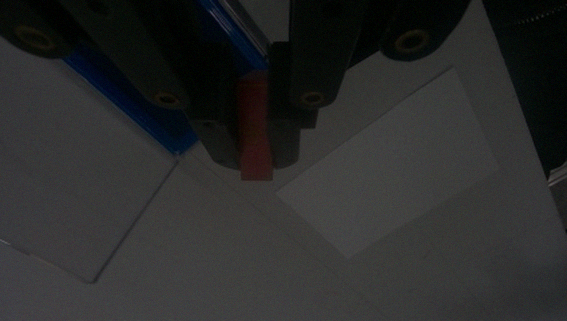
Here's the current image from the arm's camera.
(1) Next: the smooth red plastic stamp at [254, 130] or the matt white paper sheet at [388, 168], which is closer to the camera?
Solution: The smooth red plastic stamp
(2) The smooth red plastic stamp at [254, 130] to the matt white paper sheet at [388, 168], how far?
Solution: Around 15.7 cm
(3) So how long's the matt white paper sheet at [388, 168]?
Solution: Around 15.0 cm
